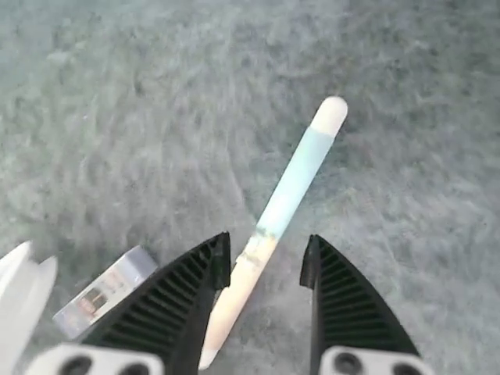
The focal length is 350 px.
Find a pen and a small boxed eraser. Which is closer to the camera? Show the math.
Pen: pixel (301, 168), depth ≈ 15.2 cm
Small boxed eraser: pixel (105, 291), depth ≈ 17.9 cm
Depths: 15.2 < 17.9
Answer: pen
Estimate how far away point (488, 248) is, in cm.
14.5
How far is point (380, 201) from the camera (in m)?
0.153
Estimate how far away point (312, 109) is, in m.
0.154
